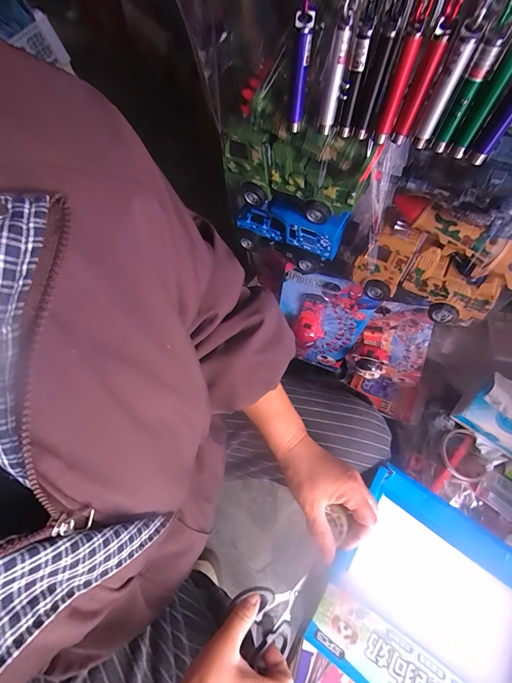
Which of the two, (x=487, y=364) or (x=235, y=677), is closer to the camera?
(x=235, y=677)

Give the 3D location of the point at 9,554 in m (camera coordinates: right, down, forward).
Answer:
(-0.114, 0.098, 0.150)

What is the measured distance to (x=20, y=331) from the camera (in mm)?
135

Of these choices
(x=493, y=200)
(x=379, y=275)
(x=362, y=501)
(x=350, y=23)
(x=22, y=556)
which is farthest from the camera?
(x=379, y=275)

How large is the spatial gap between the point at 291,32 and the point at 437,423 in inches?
23.14

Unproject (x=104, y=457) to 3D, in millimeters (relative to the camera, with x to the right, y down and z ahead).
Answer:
(-94, 72, 203)

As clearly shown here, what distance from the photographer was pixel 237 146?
318mm

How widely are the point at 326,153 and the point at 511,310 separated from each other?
40.6 centimetres

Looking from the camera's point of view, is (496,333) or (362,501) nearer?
(362,501)

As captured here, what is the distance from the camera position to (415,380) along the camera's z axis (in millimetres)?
616

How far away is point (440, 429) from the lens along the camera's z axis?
1.898 ft

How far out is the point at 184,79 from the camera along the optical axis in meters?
1.22

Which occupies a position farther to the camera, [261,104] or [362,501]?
[362,501]

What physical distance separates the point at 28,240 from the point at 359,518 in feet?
1.18

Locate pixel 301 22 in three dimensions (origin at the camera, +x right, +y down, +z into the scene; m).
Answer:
(0.030, -0.207, 0.212)

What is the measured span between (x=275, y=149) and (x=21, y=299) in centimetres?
25.9

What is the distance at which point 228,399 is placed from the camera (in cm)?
34.2

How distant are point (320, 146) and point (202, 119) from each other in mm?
1261

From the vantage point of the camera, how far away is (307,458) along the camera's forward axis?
350 millimetres

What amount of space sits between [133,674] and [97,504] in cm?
30.0

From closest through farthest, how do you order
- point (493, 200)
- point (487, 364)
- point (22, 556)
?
1. point (22, 556)
2. point (493, 200)
3. point (487, 364)

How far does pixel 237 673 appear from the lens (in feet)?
0.96

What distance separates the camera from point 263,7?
255mm
